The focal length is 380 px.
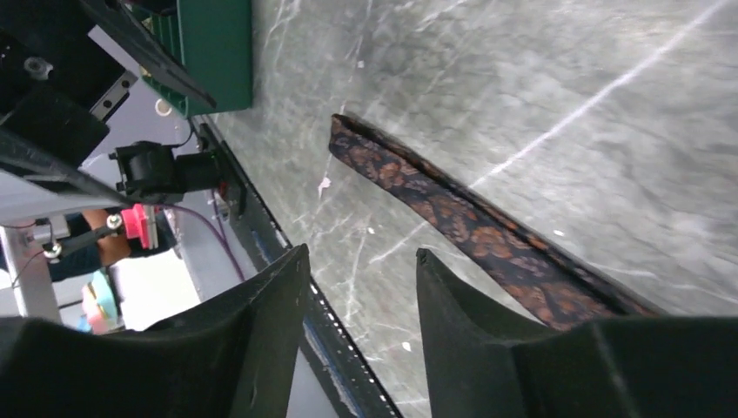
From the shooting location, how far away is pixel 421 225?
0.291 metres

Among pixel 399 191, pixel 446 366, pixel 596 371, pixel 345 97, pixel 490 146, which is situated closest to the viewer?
pixel 596 371

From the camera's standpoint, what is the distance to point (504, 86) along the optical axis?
21.6 centimetres

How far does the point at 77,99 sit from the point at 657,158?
0.354m

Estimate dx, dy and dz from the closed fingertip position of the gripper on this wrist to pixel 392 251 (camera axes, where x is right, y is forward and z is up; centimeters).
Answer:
(2.0, 17.5, -1.9)

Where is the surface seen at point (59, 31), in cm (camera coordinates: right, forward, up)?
(-20.1, 23.8, 11.2)

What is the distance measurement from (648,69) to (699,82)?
19 millimetres

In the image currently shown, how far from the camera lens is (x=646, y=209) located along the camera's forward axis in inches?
6.78

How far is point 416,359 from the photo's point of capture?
32.6 cm

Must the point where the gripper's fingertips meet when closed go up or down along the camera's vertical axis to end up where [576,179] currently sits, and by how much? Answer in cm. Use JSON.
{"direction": "up", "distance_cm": 3.3}

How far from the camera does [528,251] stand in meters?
0.213

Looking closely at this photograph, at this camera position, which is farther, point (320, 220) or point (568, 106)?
point (320, 220)

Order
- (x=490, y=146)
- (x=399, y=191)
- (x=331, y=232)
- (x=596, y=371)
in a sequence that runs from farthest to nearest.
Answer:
(x=331, y=232)
(x=399, y=191)
(x=490, y=146)
(x=596, y=371)

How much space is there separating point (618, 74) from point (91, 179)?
0.958 ft

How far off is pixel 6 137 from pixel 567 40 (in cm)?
30.7

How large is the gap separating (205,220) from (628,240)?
74.4 cm

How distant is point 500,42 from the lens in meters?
0.213

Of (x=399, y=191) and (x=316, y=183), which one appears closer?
(x=399, y=191)

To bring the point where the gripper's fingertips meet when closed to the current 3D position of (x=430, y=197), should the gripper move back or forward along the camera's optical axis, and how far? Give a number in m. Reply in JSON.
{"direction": "forward", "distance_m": 0.113}

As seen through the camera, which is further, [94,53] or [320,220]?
[320,220]

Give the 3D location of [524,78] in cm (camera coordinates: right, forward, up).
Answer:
(8.1, 20.6, 7.0)

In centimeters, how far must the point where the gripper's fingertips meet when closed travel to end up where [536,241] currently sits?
11.7

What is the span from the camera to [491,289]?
250 millimetres

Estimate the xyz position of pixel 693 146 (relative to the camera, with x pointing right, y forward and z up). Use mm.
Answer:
(132, 155, 25)

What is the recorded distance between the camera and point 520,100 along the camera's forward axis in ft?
0.688

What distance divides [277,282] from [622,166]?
16.6 cm

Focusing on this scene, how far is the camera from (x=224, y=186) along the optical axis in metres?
0.624
